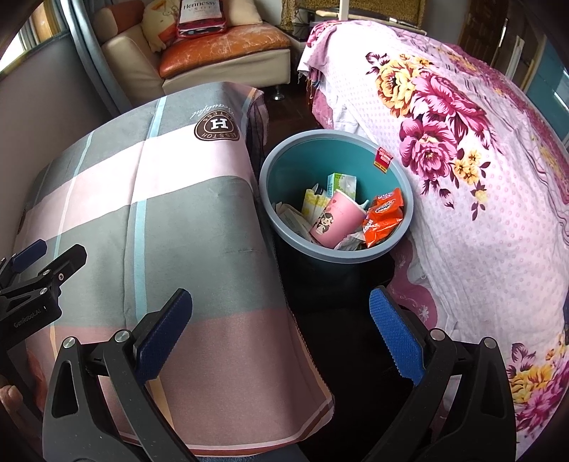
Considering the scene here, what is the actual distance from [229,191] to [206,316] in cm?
13.8

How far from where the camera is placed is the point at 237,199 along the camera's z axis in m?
0.24

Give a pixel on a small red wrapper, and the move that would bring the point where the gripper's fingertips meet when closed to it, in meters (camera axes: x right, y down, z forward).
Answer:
(382, 158), offset (0.175, -0.159, 0.206)

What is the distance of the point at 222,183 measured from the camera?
0.806 ft

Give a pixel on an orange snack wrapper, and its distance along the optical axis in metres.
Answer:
(382, 216), 0.291 metres

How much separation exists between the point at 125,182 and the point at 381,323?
347mm

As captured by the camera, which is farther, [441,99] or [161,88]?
[161,88]

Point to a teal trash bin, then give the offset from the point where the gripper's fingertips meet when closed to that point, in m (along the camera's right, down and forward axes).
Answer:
(305,160), offset (0.044, -0.163, 0.256)

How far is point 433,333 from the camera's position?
2.44 inches

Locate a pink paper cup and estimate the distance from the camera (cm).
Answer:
[334,220], 33.6 cm

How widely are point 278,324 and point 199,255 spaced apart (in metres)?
0.10

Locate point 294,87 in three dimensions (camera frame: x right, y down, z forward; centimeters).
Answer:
(8.4, -88.8, 116.5)

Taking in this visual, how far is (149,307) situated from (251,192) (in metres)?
0.19

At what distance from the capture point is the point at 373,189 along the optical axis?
390 millimetres

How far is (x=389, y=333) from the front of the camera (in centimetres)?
8.1

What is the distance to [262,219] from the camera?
284 mm

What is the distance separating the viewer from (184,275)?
0.20 metres

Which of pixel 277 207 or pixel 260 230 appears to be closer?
pixel 260 230

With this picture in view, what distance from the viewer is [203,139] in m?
0.28

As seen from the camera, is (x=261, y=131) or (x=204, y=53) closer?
(x=261, y=131)

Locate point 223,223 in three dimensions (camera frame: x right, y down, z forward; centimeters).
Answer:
(-5.9, -0.6, 22.3)

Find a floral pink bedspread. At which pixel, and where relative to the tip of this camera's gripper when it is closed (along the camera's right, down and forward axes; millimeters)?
(462,160), offset (261, -136, 94)

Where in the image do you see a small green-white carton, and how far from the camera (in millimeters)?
(341, 183), 394 millimeters
